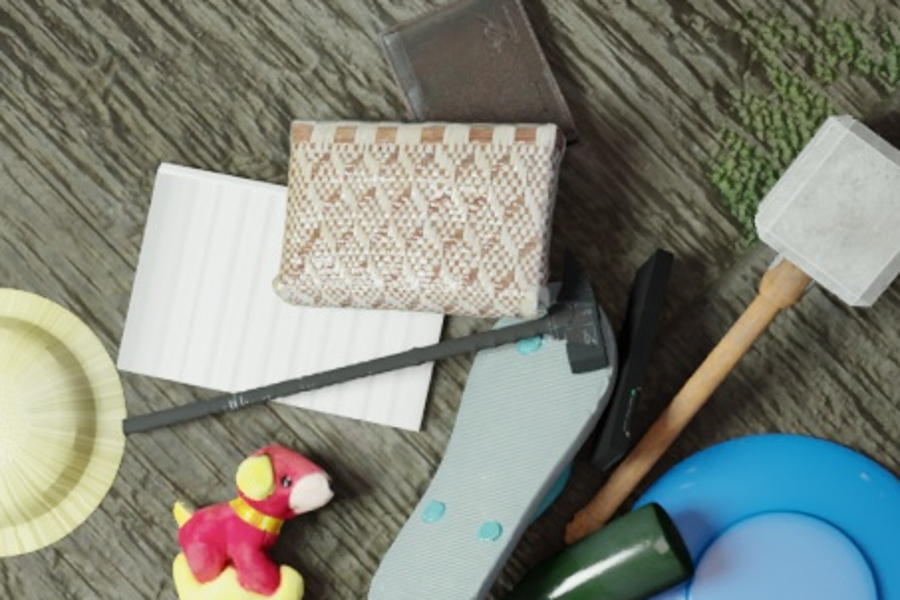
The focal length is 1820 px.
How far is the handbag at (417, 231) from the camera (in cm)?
118.3
